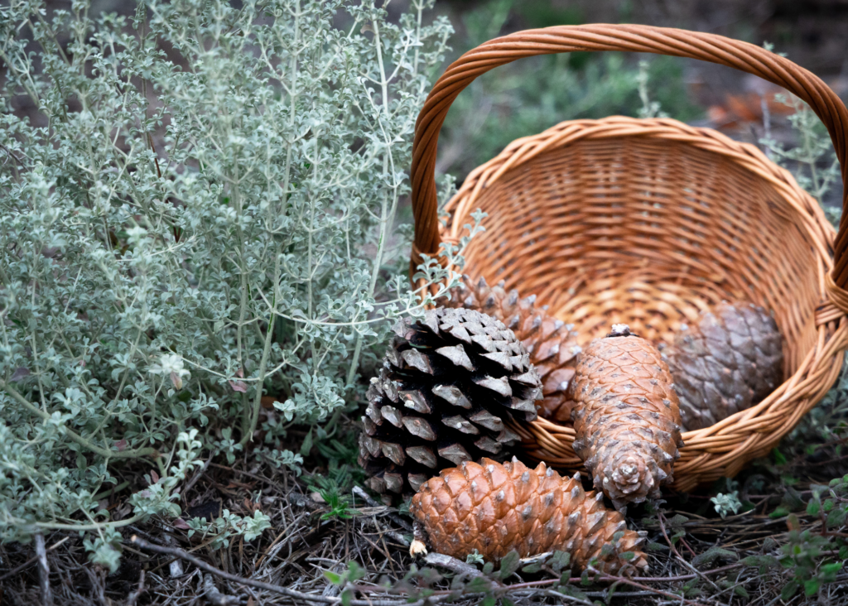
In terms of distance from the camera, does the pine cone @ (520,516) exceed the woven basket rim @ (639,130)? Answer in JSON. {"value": false}
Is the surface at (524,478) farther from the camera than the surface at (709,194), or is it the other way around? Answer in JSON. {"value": "surface at (709,194)"}
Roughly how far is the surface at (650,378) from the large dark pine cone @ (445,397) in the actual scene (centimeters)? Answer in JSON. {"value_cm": 11.4}
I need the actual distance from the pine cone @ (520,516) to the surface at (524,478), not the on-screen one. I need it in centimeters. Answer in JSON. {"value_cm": 1.9}
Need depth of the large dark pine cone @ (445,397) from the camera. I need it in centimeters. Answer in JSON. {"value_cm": 50.6}
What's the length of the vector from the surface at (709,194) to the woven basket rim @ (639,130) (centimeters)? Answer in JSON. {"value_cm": 7.5}
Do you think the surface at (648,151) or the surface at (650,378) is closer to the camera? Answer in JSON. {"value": "surface at (650,378)"}
